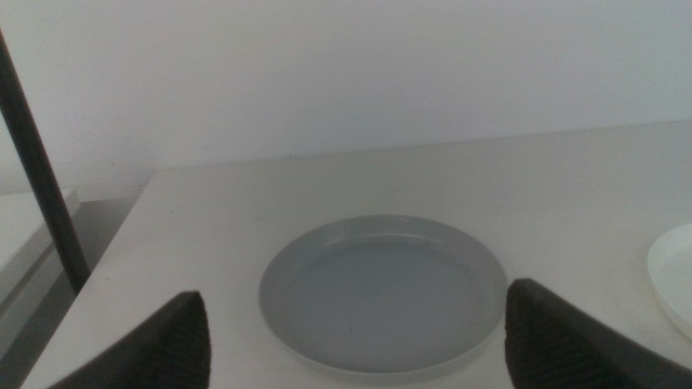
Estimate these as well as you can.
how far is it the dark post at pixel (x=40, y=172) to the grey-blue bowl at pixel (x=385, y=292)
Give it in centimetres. Straight line: 29.4 centimetres.
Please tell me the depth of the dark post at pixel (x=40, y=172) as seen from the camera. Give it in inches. It's 15.6 inches away.
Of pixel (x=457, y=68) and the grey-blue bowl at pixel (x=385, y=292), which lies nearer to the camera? The grey-blue bowl at pixel (x=385, y=292) is closest.
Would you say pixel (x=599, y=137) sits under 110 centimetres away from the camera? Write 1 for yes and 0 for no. 1
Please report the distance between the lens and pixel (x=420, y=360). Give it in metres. Depth: 0.321 metres.
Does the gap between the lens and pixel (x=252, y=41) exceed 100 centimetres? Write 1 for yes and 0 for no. 0
